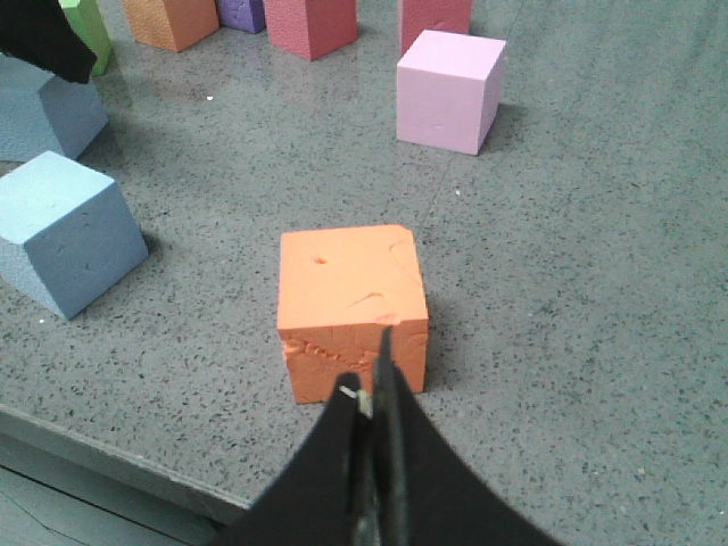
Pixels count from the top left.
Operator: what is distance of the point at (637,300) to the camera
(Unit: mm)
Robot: 309 mm
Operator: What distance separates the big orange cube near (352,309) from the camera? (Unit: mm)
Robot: 235 mm
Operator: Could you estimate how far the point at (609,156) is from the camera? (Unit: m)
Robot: 0.403 m
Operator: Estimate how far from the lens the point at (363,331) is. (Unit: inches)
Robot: 9.2 in
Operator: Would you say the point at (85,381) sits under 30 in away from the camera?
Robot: yes
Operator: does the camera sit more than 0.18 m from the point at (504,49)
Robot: yes
